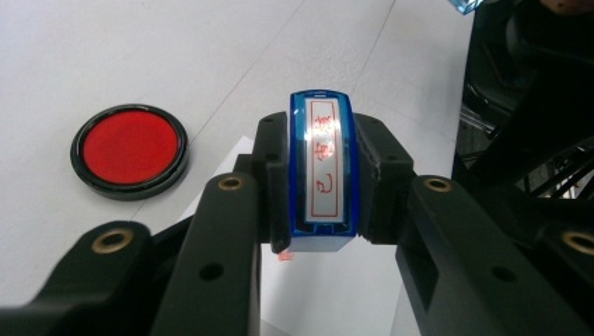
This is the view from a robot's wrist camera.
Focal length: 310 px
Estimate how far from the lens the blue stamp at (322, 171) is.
Roughly 3.9 in from the viewpoint.

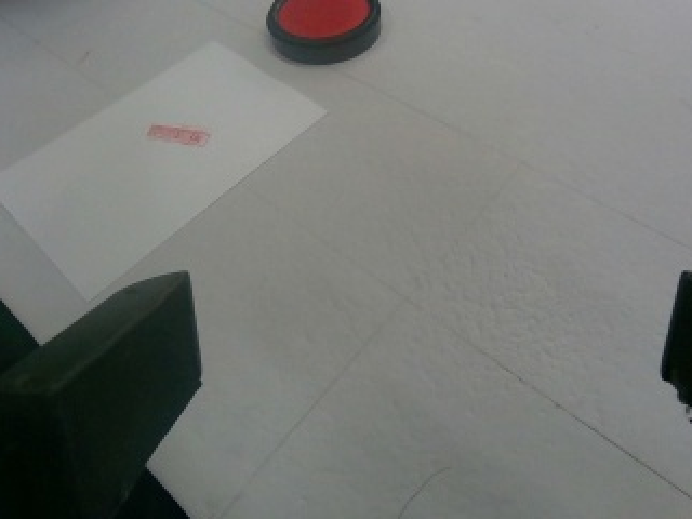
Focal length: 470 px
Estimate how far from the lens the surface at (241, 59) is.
Roughly 11.3 in from the viewpoint.

